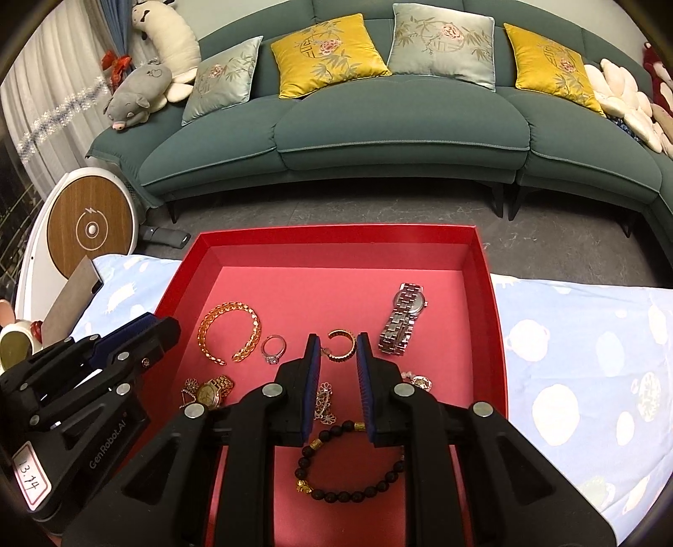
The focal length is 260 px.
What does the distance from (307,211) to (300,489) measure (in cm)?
91.3

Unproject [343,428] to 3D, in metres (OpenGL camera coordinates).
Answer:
(0.004, -0.098, -0.142)

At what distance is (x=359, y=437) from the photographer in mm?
139

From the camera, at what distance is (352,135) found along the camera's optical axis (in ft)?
1.935

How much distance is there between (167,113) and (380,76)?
3.318 feet

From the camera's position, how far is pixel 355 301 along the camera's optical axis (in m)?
0.204

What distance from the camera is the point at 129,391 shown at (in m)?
0.067

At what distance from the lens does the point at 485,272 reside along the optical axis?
144 mm

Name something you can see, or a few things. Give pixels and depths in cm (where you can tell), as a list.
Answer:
- red tray (337, 236): 19.9 cm
- bead bracelet (349, 463)

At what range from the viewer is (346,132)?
23.22 inches

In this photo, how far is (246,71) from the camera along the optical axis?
81.3 cm

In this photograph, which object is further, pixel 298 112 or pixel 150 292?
pixel 298 112

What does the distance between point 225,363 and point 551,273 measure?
2.733 ft

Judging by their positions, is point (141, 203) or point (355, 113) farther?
point (141, 203)

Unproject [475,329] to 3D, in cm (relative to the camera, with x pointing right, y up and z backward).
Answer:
(9.5, -3.9, -15.7)

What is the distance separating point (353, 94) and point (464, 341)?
29.72 inches

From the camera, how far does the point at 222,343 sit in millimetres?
199

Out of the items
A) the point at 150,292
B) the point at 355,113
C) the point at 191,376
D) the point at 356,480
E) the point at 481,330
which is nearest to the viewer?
the point at 356,480
